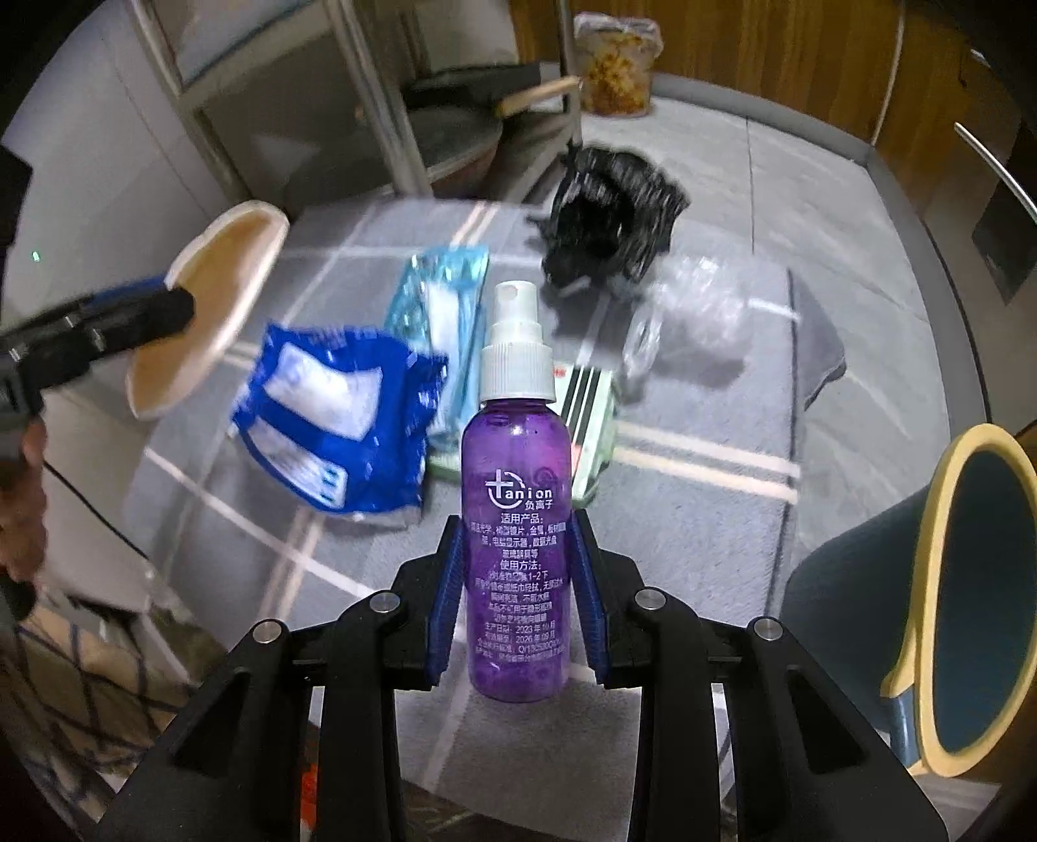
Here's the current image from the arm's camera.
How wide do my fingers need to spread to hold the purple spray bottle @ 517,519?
3.0 cm.
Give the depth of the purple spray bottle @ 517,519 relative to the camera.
10.0 cm.
